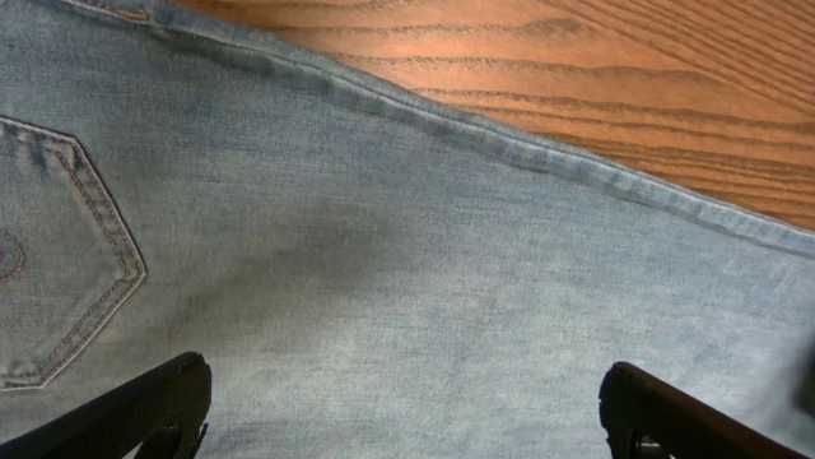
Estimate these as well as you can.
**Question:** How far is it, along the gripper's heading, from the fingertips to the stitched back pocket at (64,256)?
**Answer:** About 8.4 centimeters, forward only.

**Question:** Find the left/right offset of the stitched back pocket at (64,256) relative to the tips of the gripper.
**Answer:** Something like 15.0 centimeters left.

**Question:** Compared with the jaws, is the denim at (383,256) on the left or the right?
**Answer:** The answer is left.

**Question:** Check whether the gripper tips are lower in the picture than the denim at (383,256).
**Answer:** Yes.

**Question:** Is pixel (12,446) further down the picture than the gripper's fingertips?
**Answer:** Yes.

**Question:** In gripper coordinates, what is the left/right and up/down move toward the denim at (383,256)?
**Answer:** The gripper should go 1.2 centimeters left and 3.3 centimeters down.

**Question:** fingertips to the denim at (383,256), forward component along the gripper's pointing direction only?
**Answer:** Looks like 11.3 centimeters.

